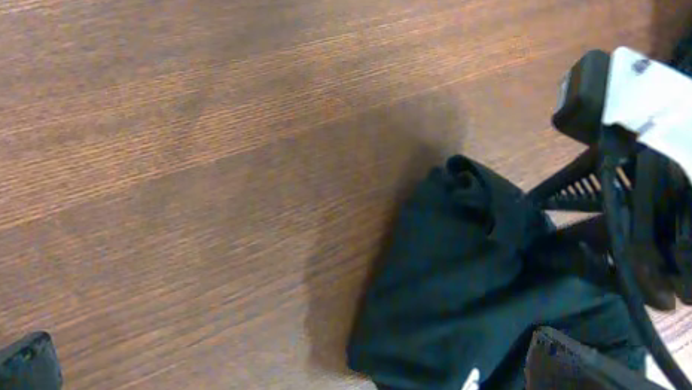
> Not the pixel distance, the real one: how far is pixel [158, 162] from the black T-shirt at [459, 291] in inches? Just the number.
7.7
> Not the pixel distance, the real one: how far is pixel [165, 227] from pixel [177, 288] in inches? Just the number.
1.4
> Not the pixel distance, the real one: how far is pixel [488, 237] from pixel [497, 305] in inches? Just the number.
1.6
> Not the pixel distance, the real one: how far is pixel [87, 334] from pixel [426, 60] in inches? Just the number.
11.7
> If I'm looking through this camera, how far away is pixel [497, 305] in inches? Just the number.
11.8
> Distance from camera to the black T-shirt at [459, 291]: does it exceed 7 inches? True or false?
true
